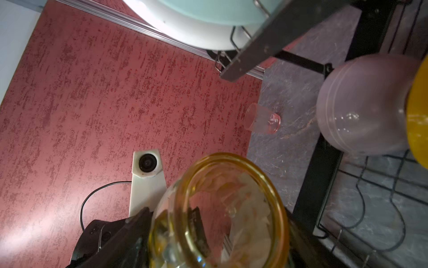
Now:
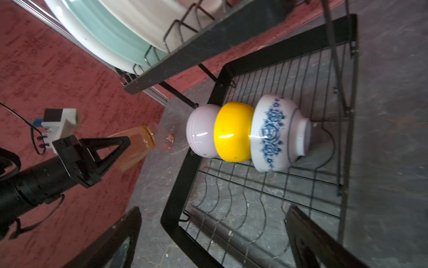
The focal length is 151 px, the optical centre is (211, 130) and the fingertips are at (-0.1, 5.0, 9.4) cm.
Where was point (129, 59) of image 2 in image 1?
[226, 22]
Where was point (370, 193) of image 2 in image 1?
out of view
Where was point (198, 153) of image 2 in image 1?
[342, 148]
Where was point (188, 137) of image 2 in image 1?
[321, 122]
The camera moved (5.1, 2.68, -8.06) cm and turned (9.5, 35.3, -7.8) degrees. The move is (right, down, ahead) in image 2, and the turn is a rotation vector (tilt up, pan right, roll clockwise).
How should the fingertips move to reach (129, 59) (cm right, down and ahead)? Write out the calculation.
In image 1: (226, 22)
Lens distortion: small, but non-square pixels can throw off triangulation
Depth by eye: about 16.9 cm
Right of the camera: about -9.2 cm
Down from the camera: about -7.4 cm
From the fingertips = (right, down, depth) - fingertips = (-9.2, -7.4, 16.9) - (-0.1, 5.0, 9.4) = (-9.1, -12.4, 7.5) cm
Between the fingers? no
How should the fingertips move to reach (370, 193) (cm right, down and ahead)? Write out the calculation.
In image 1: out of view, so can't triangulate
Depth by eye: about 18.6 cm
Right of the camera: about 19.7 cm
Down from the camera: about 7.4 cm
From the fingertips = (right, down, depth) - fingertips = (19.7, 7.4, 18.6) - (-0.1, 5.0, 9.4) = (19.8, 2.4, 9.2) cm
Between the fingers? no
